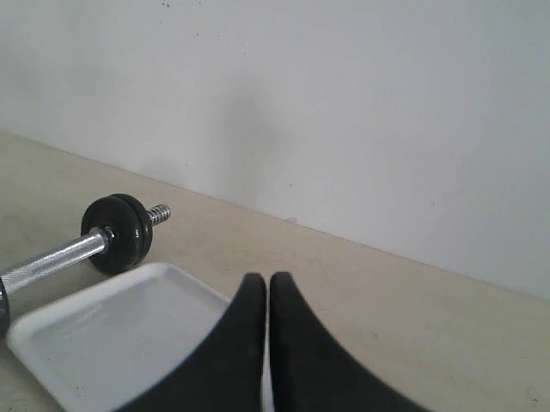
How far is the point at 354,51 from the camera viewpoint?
0.618 metres

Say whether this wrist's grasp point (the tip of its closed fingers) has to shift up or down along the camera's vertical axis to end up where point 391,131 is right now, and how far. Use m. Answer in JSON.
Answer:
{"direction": "up", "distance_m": 0.115}

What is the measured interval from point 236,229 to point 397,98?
31.8cm

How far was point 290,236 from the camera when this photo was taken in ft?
2.278

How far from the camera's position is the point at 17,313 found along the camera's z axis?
1.413 ft

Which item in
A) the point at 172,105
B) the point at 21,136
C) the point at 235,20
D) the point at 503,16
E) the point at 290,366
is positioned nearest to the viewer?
the point at 290,366

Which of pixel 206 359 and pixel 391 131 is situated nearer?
pixel 206 359

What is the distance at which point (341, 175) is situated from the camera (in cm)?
68.0

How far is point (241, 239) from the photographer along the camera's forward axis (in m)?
0.658

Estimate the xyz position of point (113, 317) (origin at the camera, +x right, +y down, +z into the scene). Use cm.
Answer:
(-16.7, 13.5, 44.5)

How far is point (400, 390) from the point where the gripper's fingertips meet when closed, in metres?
0.355

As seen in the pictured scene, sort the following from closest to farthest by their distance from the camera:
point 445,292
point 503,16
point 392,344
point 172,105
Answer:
1. point 392,344
2. point 503,16
3. point 445,292
4. point 172,105

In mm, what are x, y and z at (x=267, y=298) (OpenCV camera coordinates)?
(-1, 26, 100)

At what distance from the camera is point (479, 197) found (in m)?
0.609

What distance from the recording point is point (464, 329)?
52.4 cm

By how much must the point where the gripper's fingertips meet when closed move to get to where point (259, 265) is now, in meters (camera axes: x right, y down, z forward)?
(-0.020, 0.077, 0.471)

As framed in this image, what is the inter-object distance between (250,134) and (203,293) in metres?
0.313

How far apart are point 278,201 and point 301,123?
0.145 metres

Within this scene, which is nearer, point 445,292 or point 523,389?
point 523,389

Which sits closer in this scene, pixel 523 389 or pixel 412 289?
pixel 523 389

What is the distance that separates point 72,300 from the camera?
45.2cm

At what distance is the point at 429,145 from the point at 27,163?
721mm

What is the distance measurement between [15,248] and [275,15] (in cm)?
48.6

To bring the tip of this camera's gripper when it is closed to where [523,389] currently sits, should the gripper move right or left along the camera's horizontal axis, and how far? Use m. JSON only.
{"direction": "right", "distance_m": 0.258}

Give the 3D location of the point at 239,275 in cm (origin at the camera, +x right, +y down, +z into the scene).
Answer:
(-4.5, 11.6, 55.7)

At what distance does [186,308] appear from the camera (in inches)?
18.73

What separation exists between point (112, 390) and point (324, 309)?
253 mm
